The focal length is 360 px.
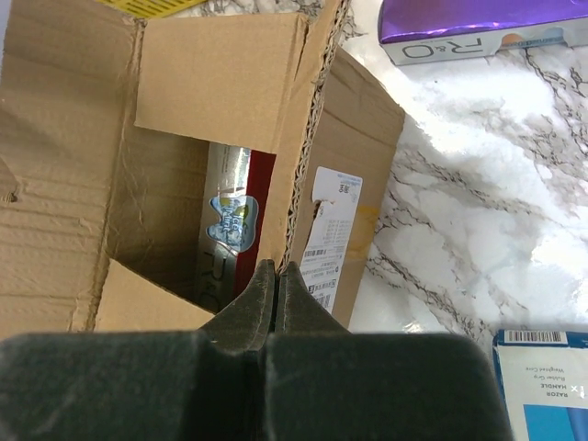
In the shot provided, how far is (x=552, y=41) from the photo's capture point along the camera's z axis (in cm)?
26.5

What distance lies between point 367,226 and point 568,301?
0.522ft

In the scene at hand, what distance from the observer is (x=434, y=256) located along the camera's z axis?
0.32m

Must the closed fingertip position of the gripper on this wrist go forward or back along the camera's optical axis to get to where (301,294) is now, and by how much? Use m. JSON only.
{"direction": "back", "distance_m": 0.044}

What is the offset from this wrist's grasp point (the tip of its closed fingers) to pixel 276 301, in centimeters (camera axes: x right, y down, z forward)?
(0.0, 0.4, -4.3)

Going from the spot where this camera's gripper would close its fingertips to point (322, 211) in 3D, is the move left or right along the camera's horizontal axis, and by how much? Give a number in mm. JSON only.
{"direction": "right", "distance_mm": 22}

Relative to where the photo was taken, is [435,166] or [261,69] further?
[435,166]

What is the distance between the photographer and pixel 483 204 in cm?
29.6

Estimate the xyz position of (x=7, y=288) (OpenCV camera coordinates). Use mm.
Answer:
(-200, 46, 247)

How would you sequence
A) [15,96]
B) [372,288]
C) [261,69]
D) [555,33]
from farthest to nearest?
[372,288] > [555,33] > [15,96] > [261,69]

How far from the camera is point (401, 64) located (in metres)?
0.33

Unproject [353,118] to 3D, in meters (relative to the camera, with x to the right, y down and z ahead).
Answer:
(0.037, -0.067, 0.232)

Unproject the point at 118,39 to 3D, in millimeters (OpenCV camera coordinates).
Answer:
(-126, -129, 251)

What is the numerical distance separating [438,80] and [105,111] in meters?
0.27

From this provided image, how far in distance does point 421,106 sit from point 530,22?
10.0 centimetres

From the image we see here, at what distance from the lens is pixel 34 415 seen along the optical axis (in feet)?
0.10

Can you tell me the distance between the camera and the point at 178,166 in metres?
0.30

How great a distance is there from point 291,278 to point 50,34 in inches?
9.35

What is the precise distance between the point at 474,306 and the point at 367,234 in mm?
106

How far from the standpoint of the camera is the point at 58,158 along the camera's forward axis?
0.25 meters

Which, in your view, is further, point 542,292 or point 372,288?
point 372,288

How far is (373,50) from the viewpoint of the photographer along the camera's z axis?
0.35 metres

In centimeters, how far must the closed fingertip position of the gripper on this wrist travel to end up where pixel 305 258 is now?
6.7

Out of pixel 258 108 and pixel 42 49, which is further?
pixel 42 49

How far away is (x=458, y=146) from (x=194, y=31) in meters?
0.23

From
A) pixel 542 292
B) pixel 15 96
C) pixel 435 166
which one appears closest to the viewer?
pixel 15 96

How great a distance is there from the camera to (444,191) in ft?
1.02
